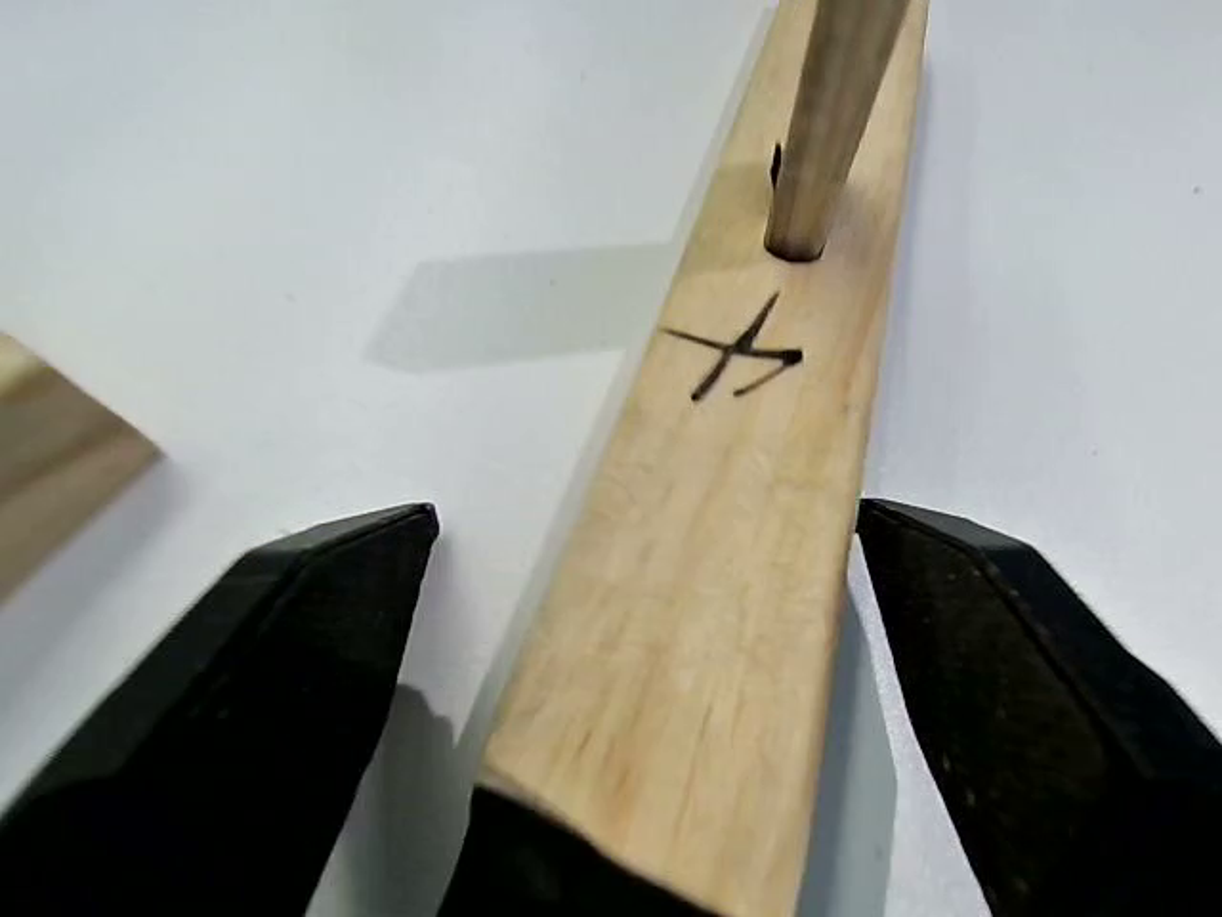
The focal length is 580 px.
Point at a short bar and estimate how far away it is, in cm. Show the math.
Position in the image: (841, 115)
Opposite edges: (793, 113), (863, 135)
Size in the image = √((863 − 793)² + (135 − 113)²) = 73 px
Physical size ≈ 1.1 cm
Depth = focal length × physical size ÷ size in the image = 580 × 1.1 ÷ 73 = 8.7 cm
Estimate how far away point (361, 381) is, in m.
0.120
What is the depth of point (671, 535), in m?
0.085
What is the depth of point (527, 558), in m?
0.104
